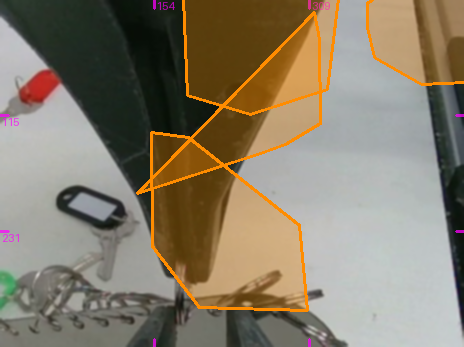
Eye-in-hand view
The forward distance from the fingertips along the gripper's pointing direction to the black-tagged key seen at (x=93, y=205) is 5.9in.
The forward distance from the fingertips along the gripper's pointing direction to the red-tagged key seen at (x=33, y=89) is 11.1in.
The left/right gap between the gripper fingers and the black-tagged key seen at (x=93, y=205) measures 2.6in left.
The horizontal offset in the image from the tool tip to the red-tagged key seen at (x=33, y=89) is 5.2in left.
